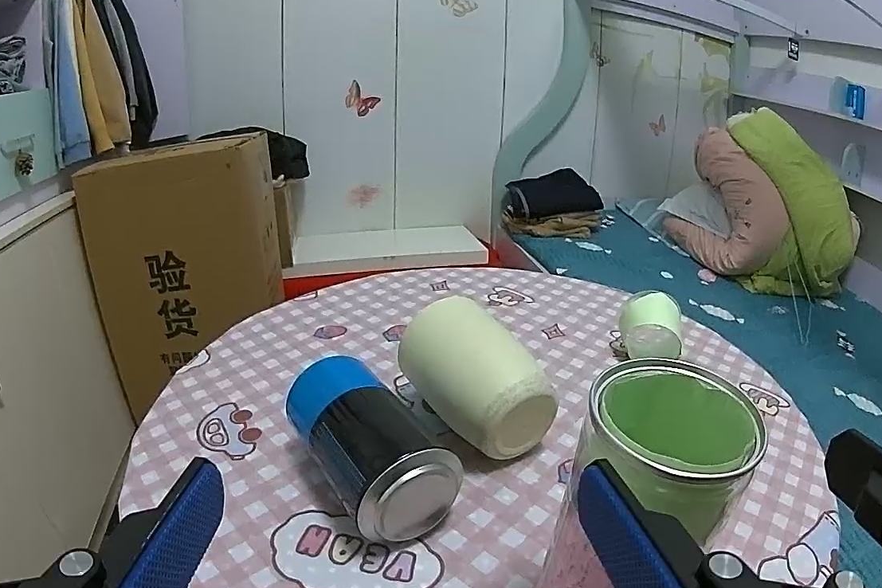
A person stands in front of the camera, facing it. Which of their hands, right or left, is farther from the cardboard box seen at (x=182, y=260)? left
Is the small light green cup seen at (x=650, y=324) closer to the image's left edge than to its right edge? no
Suppose the picture is shown in a mirror. Does the cardboard box seen at (x=182, y=260) then appear on the left? no
From the camera's view, which way should the small light green cup seen at (x=650, y=324) be slid if it is meant to get closer to the cream cup seen at (x=477, y=388) sideways: right or left? left
